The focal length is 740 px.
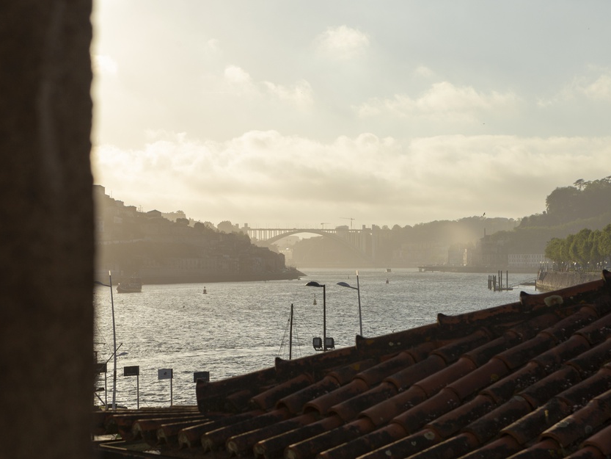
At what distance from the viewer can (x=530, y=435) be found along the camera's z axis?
14.2 ft

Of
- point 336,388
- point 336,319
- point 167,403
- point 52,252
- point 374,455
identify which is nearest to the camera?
point 52,252

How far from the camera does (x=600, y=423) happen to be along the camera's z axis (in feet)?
14.1

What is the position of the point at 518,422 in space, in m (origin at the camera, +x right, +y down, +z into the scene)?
(1.26, 1.14, 4.41)

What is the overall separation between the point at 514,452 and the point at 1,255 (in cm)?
404

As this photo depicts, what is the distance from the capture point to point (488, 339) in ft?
20.6

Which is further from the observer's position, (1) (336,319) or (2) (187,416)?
(1) (336,319)

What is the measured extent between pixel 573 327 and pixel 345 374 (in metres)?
1.89

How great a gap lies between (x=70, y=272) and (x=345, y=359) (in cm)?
588

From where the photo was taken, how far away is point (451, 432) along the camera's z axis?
15.3 ft

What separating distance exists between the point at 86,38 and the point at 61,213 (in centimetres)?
19

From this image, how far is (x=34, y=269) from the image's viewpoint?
26.7 inches

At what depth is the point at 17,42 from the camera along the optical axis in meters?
0.69

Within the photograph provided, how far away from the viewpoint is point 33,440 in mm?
679

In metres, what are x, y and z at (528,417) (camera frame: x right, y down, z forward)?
(1.33, 1.12, 4.46)

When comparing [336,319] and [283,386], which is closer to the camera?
[283,386]

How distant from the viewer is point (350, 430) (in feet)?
16.0

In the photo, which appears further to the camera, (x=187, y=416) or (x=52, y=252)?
(x=187, y=416)

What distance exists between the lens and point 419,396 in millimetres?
5313

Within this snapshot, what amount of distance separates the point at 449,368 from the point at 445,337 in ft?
2.82

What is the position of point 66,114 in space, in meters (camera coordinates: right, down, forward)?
(-0.24, -0.11, 0.73)

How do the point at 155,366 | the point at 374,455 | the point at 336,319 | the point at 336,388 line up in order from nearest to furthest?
the point at 374,455, the point at 336,388, the point at 155,366, the point at 336,319

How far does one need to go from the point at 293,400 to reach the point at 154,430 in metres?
1.06
